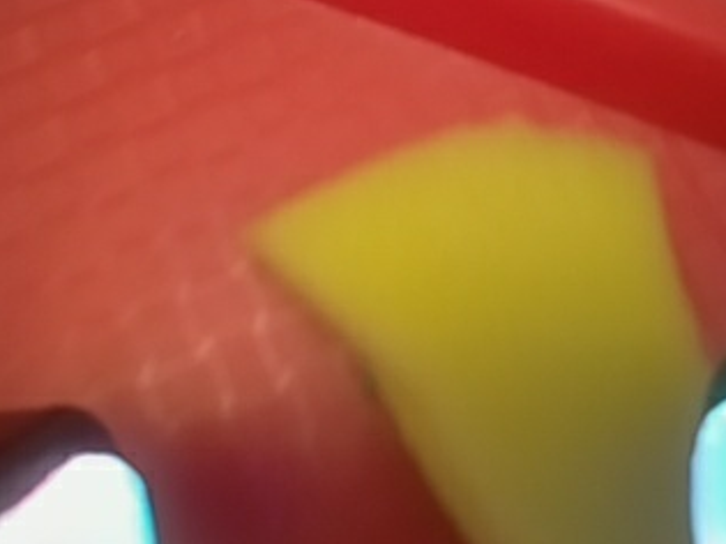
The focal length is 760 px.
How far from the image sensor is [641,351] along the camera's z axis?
0.348ft

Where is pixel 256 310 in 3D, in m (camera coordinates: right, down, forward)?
(-0.015, 0.005, 0.108)

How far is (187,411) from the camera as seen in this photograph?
0.105 metres

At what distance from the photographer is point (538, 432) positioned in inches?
4.11

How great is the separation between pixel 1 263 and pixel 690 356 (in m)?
0.098

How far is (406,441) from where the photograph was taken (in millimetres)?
104

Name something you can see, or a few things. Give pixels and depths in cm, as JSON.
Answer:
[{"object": "green sponge", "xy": [517, 358], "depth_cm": 10.6}]

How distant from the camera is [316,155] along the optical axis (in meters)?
0.112

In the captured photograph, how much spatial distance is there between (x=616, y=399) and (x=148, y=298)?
6.6 cm

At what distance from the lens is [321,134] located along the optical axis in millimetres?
112

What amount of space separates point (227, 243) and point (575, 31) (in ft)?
0.190

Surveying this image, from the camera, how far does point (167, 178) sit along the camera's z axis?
0.111 metres

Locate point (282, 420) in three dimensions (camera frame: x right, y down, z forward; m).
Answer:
(-0.011, 0.020, 0.105)

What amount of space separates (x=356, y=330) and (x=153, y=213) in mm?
33

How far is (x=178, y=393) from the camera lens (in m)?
0.105
